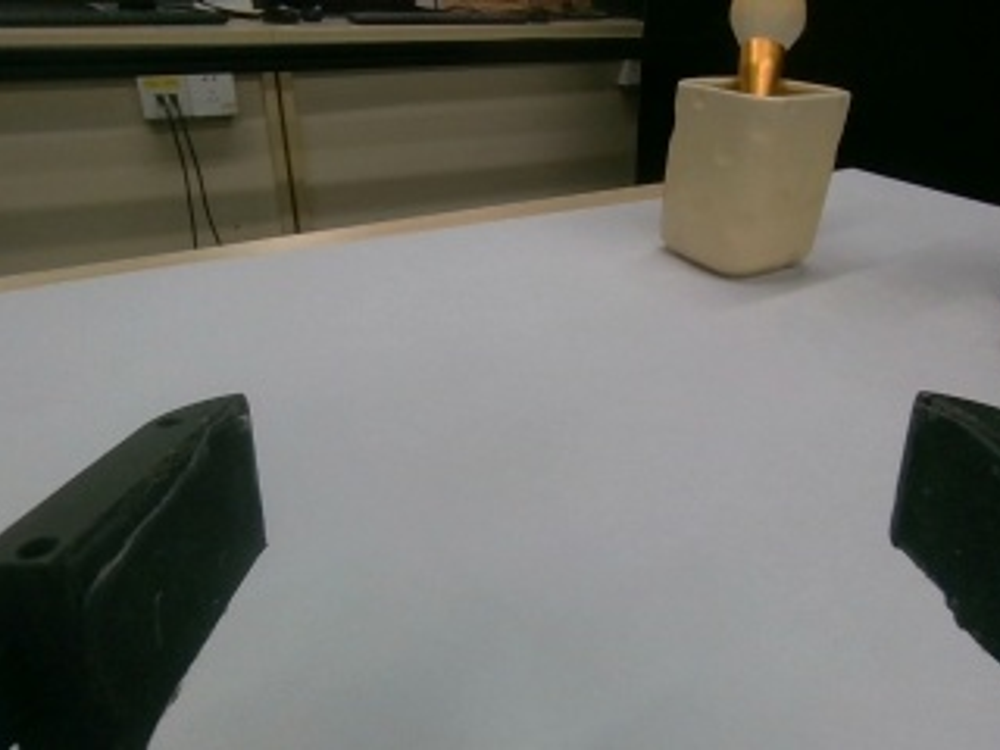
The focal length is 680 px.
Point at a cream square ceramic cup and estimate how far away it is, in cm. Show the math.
Pixel: (751, 151)
Opposite edges: (738, 272), (763, 99)
Size in the image = √((763 − 738)² + (272 − 99)²) = 175 px
Actual size ≈ 10.1 cm
Depth = focal length × actual size / size in the image = 680 × 10.1 / 175 = 39.2 cm
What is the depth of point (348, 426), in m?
0.282
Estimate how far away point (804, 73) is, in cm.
110.4
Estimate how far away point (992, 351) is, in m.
0.351
